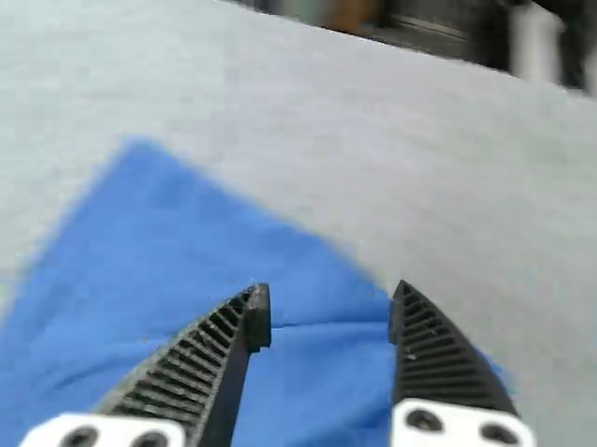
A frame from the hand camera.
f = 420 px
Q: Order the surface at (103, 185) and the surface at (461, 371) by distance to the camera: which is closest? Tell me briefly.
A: Closer: the surface at (461, 371)
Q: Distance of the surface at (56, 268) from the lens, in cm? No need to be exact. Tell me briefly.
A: It's roughly 32 cm from the lens.
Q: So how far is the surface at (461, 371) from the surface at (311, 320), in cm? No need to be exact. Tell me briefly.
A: Estimated: 24 cm.
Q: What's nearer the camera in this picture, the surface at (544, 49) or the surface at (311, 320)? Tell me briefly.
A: The surface at (311, 320) is the nearer one.
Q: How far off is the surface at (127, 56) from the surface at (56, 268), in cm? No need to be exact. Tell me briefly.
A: They're about 19 cm apart.
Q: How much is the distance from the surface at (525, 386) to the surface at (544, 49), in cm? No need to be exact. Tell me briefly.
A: I get 106 cm.
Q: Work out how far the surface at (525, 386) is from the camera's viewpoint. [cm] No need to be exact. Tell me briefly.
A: Estimated at 33 cm.
